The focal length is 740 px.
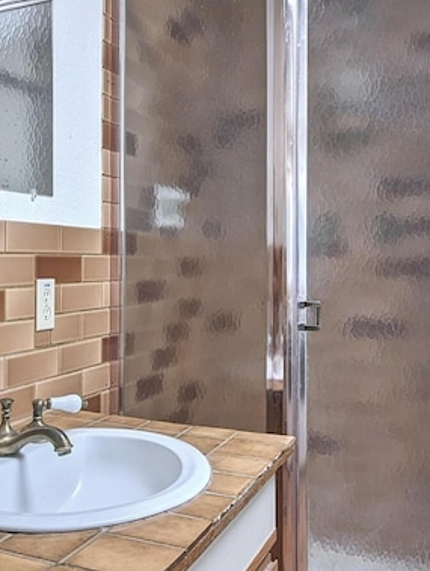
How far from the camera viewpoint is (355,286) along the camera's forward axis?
1.90 meters

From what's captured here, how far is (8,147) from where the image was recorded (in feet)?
4.71

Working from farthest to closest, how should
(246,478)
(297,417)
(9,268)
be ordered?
(297,417) → (9,268) → (246,478)

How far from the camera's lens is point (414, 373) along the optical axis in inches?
77.3

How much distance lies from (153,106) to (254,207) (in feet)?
1.27

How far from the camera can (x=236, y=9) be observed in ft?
6.28

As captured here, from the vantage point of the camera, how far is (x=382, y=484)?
1.92m

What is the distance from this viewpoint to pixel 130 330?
6.32ft

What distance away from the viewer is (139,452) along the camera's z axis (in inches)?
52.4

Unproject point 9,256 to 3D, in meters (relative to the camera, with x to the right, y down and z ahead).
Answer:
(-0.40, -0.06, 1.43)

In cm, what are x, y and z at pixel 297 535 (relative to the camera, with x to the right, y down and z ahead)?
(20, 60, 174)

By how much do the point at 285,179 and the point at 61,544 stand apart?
3.82 ft

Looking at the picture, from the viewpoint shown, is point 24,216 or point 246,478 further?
point 24,216

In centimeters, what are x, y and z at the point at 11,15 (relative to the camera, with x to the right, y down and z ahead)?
(-39, -50, 147)

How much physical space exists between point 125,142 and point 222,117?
0.25m

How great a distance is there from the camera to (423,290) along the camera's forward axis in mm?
1976

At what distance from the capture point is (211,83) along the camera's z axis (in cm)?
193

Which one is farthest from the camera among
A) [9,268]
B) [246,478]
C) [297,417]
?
[297,417]

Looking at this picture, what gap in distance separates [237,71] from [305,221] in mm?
395

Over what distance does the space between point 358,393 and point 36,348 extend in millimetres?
838

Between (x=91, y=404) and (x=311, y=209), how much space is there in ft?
2.28

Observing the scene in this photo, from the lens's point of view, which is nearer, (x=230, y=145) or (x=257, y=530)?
(x=257, y=530)

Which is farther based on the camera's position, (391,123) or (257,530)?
(391,123)
